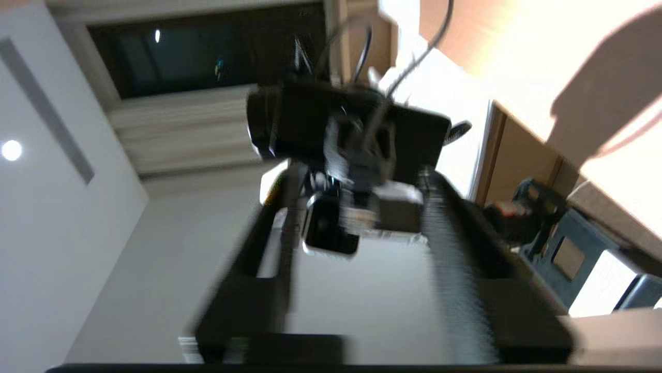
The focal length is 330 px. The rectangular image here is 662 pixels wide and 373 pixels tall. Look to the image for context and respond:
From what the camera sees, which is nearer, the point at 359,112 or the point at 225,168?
the point at 359,112

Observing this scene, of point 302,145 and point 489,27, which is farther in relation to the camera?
point 489,27

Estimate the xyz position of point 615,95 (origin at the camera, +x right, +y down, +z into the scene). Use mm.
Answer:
(359, -116, 415)

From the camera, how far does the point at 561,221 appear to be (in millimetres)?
573

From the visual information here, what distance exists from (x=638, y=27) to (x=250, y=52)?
108.36 inches

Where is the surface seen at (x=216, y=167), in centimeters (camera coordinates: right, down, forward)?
(-105.1, -19.3, 310.1)

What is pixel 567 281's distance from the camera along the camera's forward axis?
1.824 feet

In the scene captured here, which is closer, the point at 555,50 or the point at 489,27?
the point at 555,50

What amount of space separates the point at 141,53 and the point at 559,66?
3.03 m

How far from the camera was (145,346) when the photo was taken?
198.3cm

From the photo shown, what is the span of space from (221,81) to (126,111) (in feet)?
2.64

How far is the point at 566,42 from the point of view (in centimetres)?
48.5

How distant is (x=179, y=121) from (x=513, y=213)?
279.9 centimetres

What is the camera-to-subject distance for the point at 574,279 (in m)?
0.54

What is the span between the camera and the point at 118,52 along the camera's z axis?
266.4 cm

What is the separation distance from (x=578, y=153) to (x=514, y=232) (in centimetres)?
18.6

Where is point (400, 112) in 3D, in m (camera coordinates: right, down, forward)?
(0.046, -0.050, 0.223)

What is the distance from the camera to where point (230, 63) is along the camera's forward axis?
9.221 feet

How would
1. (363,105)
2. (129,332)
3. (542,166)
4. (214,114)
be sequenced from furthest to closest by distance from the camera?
1. (214,114)
2. (129,332)
3. (542,166)
4. (363,105)

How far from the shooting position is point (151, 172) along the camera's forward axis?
305.6cm

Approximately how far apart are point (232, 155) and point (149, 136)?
0.71 meters

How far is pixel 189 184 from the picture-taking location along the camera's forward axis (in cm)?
311.6

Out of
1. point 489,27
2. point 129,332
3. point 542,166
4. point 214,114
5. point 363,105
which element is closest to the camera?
point 363,105
